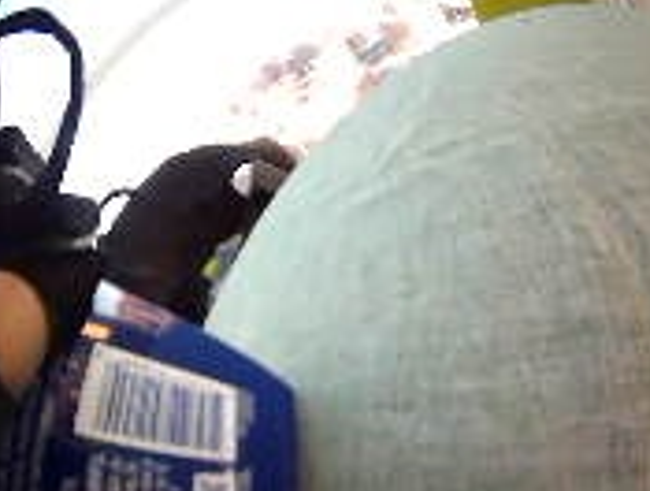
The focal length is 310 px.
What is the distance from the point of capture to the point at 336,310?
89mm

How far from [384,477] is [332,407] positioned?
2.5cm

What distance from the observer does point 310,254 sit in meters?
0.119

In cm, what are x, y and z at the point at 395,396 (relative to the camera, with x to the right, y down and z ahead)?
(1.6, 3.2, 6.0)

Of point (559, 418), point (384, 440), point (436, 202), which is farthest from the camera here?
point (436, 202)

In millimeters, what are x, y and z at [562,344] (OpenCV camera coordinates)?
(41, 14, 39)

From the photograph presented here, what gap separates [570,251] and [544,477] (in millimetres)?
41

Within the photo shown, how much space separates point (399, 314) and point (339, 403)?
2.7cm

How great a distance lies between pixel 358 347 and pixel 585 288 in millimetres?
55

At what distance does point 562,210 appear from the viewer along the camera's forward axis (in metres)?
0.051

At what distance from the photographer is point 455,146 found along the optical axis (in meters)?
0.086

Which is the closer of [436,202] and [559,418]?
[559,418]

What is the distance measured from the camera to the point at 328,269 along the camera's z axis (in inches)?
4.08

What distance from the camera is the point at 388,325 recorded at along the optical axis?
0.236 feet

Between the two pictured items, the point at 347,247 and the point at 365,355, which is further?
the point at 347,247

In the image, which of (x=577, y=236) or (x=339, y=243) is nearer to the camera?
(x=577, y=236)

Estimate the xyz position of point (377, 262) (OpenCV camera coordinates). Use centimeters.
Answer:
(1.5, 0.5, 8.7)

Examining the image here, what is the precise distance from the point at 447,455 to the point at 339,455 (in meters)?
0.029

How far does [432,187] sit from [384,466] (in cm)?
7.4

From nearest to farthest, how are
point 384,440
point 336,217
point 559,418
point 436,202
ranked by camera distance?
point 559,418 → point 384,440 → point 436,202 → point 336,217

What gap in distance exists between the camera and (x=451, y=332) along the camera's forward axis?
0.190 feet

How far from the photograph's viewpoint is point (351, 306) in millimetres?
86

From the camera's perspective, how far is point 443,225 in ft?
0.246
